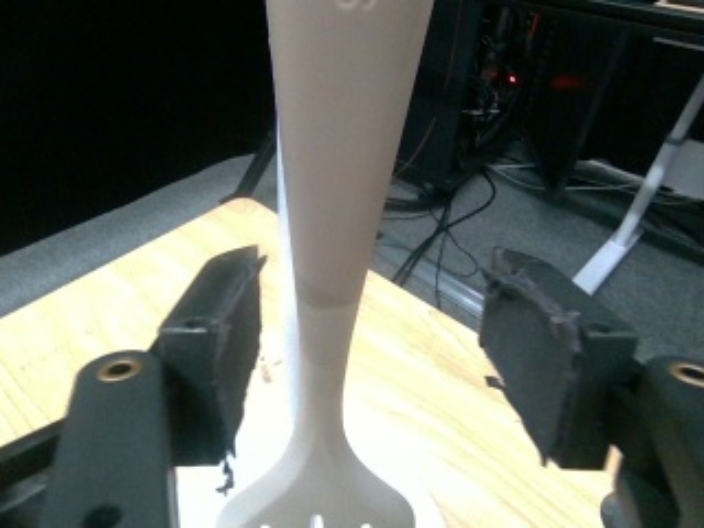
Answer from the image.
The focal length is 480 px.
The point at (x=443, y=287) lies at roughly 1519 mm from the camera.
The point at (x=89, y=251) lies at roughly 1401 mm from the camera.
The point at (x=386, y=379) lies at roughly 451 mm from the camera.
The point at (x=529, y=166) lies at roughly 2131 mm from the camera.
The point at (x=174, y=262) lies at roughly 559 mm from the camera.
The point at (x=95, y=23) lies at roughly 1182 mm from the camera.
